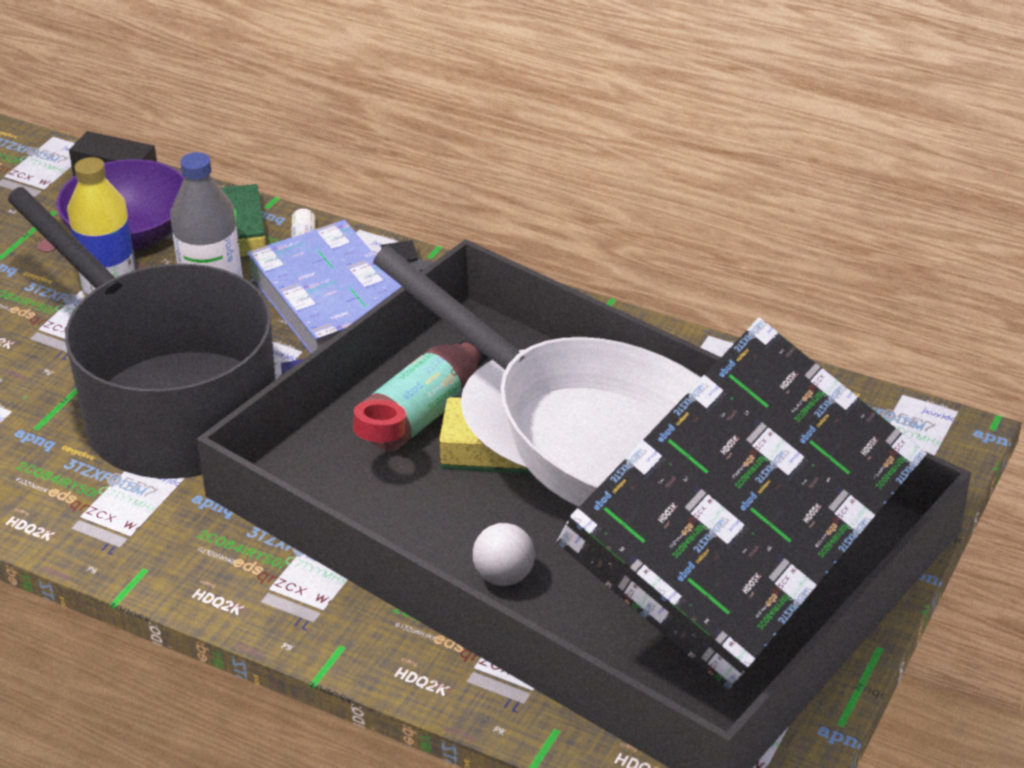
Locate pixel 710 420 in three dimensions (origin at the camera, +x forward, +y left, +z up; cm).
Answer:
(178.2, -17.2, -3.2)

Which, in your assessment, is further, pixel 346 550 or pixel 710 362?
pixel 710 362

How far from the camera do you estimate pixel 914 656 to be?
2.838 m

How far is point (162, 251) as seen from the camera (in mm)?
2292

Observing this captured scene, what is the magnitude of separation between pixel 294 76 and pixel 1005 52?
0.975 meters

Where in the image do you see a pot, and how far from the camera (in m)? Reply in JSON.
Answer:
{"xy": [158, 351], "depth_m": 2.141}

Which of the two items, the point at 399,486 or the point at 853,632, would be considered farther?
the point at 399,486

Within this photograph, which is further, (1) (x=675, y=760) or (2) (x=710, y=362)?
(2) (x=710, y=362)

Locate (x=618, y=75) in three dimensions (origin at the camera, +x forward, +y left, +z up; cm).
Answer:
(248.8, -12.9, 37.3)

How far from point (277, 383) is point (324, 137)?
33.62 inches

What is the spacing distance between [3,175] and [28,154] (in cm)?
4.9

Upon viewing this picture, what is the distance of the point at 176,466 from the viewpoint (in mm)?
1996

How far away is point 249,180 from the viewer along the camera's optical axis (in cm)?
290.4

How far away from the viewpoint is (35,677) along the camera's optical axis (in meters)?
2.889

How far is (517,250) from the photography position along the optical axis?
8.986ft

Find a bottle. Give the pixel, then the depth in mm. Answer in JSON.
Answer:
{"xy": [429, 386], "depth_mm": 2023}

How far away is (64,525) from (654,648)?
1.894ft

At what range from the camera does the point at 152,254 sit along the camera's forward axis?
2.288 m

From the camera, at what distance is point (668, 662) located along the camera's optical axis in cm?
181.1
